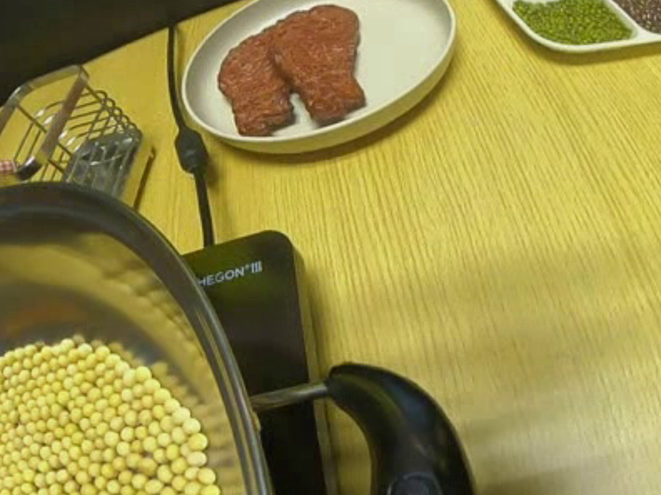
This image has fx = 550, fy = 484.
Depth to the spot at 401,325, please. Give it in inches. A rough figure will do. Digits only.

10

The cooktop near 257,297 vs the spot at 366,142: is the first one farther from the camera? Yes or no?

No

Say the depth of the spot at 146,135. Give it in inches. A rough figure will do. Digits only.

15

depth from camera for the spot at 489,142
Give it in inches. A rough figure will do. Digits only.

12

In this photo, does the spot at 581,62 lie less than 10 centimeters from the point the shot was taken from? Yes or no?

No

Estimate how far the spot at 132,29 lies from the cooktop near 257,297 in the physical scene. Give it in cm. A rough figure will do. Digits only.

42

